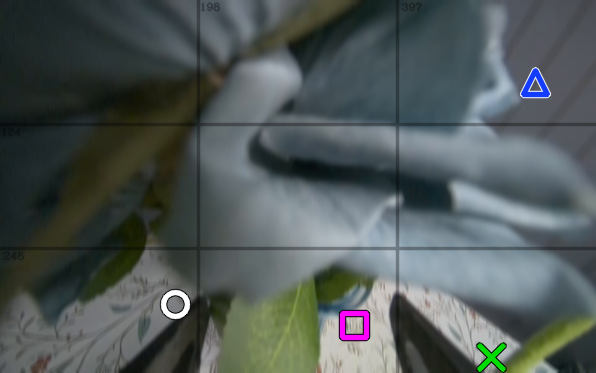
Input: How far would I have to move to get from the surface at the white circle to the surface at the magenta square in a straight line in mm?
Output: 291
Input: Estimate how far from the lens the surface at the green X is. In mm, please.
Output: 372
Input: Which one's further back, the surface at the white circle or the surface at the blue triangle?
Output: surface at the blue triangle
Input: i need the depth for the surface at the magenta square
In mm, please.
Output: 357
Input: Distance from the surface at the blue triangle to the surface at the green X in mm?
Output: 464
